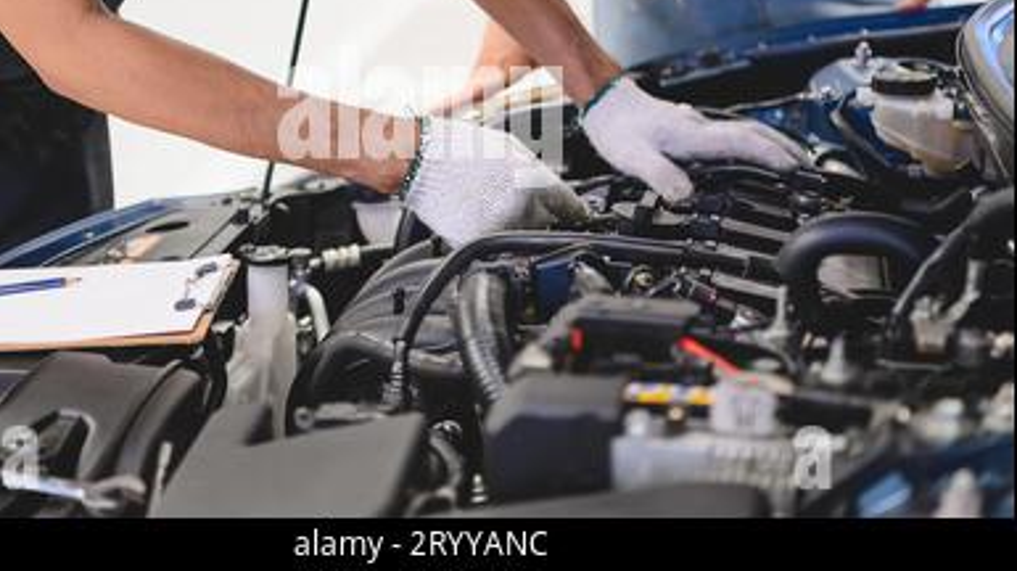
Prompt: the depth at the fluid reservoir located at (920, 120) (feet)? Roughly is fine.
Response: Its depth is about 7 ft.

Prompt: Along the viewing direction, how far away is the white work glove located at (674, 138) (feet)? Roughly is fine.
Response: That's 7 ft.

